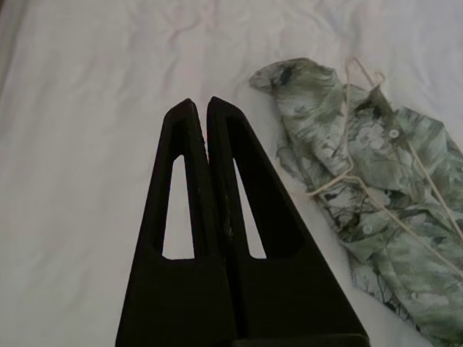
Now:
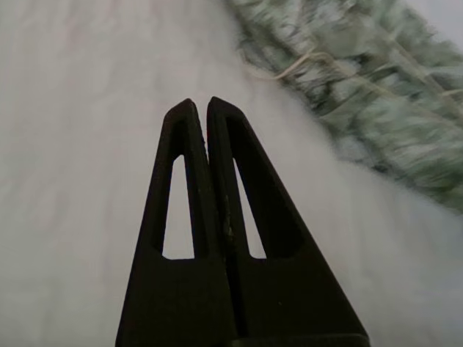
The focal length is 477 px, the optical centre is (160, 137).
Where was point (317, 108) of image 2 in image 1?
[341, 233]
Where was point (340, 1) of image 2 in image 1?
[384, 129]
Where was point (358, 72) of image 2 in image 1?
[387, 205]
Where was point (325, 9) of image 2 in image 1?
[368, 132]
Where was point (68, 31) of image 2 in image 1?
[117, 106]
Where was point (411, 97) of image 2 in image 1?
[434, 240]
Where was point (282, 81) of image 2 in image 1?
[313, 197]
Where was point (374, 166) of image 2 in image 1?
[386, 301]
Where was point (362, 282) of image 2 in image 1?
out of view
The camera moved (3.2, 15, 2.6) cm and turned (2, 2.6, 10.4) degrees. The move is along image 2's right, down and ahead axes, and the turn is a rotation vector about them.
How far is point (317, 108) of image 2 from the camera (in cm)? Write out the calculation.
In image 1: (341, 233)
Lens distortion: small
With the camera's turn undone = (341, 233) rotated by (-2, -2.6, -10.4) degrees = (333, 217)
Shift in y = 217 - 108 = 109 px
Pixels from centre = 217 - 137 = 80 px
Depth = (focal length * move down - pixels from centre * move ahead) / shift = (477 * 15 - 80 * 2.6) / 109 = (7155 - 208) / 109 = 6947 / 109 = 63.7 cm
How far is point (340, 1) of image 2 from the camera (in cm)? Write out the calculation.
In image 1: (384, 129)
Lens distortion: small
With the camera's turn undone = (384, 129) rotated by (-2, -2.6, -10.4) degrees = (354, 108)
Shift in y = 108 - 1 = 107 px
Pixels from centre = 108 - 137 = -29 px
Depth = (focal length * move down - pixels from centre * move ahead) / shift = (477 * 15 - (-29) * 2.6) / 107 = (7155 - (-75.4)) / 107 = 7230.4 / 107 = 67.6 cm
